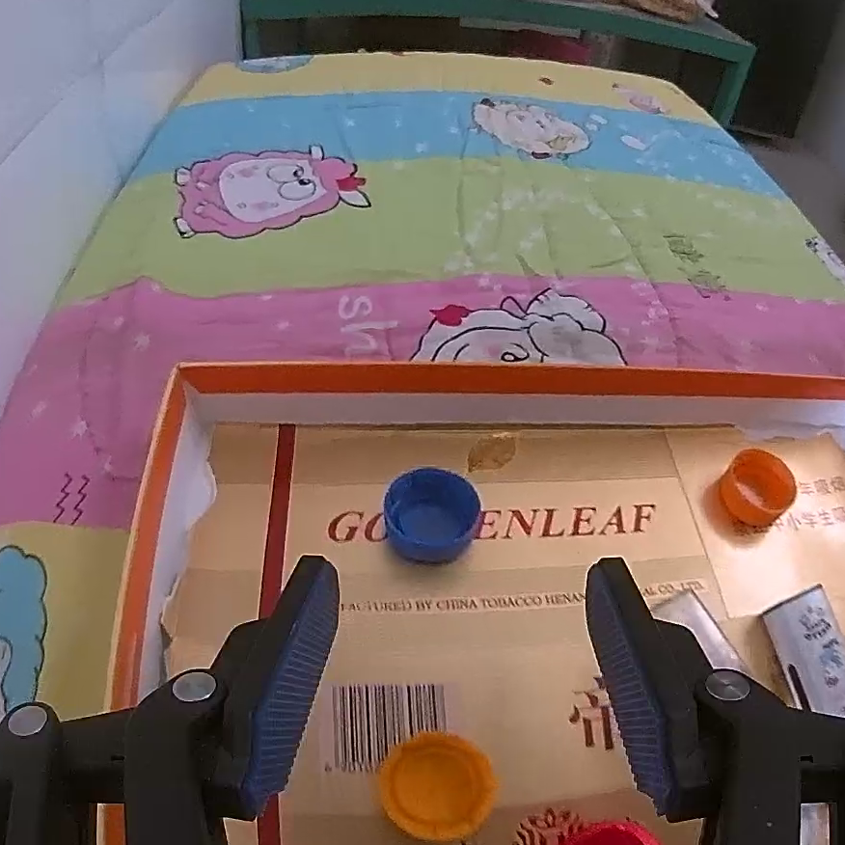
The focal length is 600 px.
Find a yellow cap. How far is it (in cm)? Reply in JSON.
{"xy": [437, 780], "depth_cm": 13.7}
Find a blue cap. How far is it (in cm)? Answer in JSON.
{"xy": [431, 510], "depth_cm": 19.5}
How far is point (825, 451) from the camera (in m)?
0.238
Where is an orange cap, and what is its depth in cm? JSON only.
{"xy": [758, 488], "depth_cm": 21.9}
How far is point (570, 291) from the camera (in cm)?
28.8
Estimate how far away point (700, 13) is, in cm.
76.8
